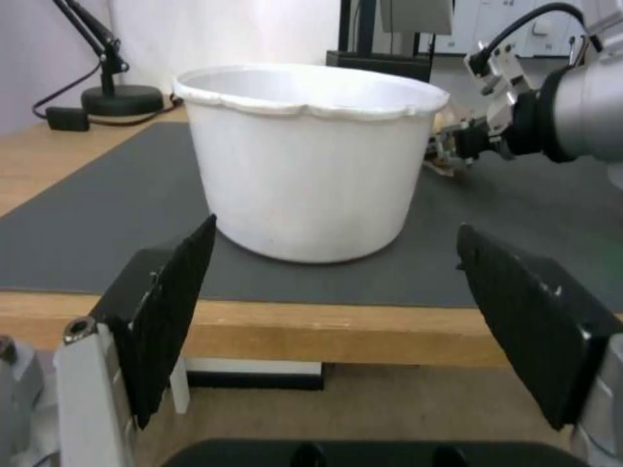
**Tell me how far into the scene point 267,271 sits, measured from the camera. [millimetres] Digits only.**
244

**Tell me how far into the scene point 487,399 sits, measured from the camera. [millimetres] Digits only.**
1179

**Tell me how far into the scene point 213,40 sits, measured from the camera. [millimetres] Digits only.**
766

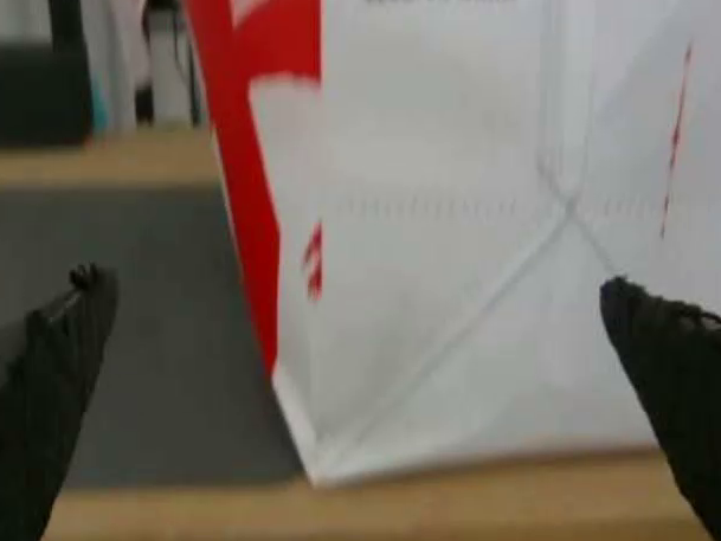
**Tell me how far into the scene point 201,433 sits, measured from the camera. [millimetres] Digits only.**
290

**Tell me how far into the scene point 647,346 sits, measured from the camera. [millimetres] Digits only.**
113

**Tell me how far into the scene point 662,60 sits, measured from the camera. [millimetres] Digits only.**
241

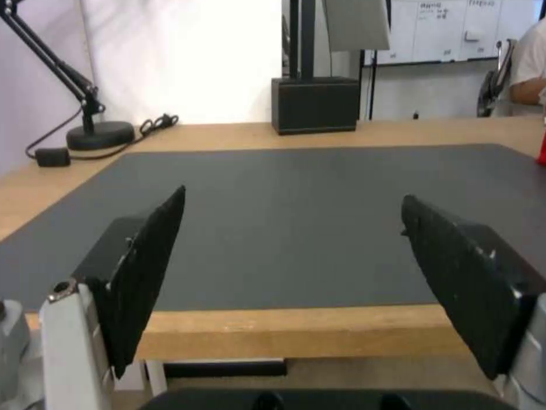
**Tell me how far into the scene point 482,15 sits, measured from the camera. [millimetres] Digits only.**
2773

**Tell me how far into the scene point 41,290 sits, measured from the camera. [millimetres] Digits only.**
252

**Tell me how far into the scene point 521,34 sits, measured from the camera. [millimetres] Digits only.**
2814

